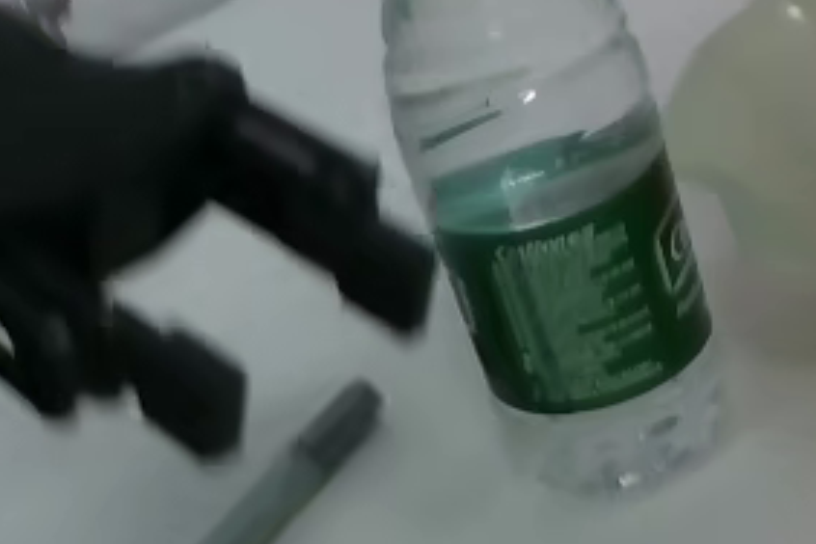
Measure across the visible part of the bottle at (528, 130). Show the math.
True span: about 5.7 cm
Endpoints: (409, 170), (648, 90)
Span in pixels = sqrt((648 - 409)^2 + (170 - 90)^2) = 252 px
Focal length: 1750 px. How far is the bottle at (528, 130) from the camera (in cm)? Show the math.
Depth = focal length * true span / span in pixels = 1750 * 5.7 / 252 = 39.6 cm
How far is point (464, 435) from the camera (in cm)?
49.9
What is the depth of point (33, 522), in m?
0.549
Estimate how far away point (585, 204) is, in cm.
40.6
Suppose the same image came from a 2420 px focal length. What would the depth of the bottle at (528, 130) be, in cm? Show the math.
Depth = focal length * true span / span in pixels = 2420 * 5.7 / 252 = 54.7 cm
